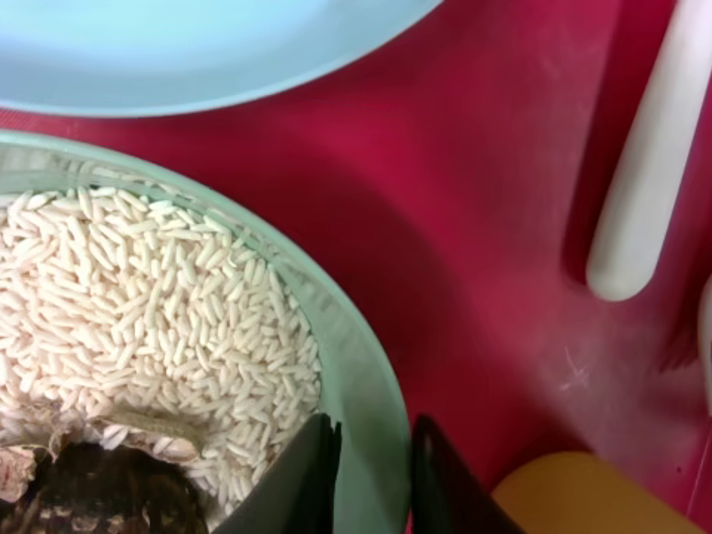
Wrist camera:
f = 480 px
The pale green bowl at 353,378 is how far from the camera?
The depth is 9.9 cm.
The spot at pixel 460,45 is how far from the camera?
The depth is 10.6 cm.
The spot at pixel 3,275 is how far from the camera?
The depth is 9.7 cm.
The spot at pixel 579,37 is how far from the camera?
The depth is 11.0 cm.
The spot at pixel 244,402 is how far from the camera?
The depth is 11.2 cm.
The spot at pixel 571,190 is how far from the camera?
The depth is 12.2 cm.
